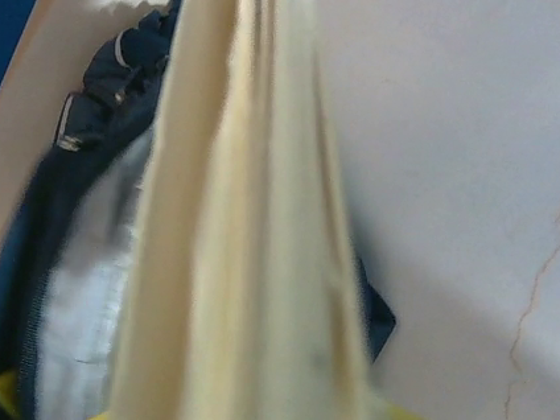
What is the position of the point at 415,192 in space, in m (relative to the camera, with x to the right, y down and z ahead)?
(0.083, -0.011, 0.323)

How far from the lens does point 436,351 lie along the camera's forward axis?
0.301 metres

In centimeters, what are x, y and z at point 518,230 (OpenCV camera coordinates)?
(12.5, 1.1, 27.9)

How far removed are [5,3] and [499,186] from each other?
454mm

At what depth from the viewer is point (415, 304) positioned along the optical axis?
31.4 cm

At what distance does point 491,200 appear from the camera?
0.290m

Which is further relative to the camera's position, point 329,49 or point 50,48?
point 50,48

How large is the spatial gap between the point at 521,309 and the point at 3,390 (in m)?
0.276

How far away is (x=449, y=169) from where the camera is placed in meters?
0.309

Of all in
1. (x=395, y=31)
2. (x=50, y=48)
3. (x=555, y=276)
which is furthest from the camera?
(x=50, y=48)

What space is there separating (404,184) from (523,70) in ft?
0.299

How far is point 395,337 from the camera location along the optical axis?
32.1 cm

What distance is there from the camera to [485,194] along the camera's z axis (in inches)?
11.54

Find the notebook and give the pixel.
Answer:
(243, 284)

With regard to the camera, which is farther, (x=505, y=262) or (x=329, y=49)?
(x=329, y=49)

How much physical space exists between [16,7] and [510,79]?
43.5cm

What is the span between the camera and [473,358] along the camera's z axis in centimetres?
28.6

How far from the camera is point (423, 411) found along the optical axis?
0.991 feet
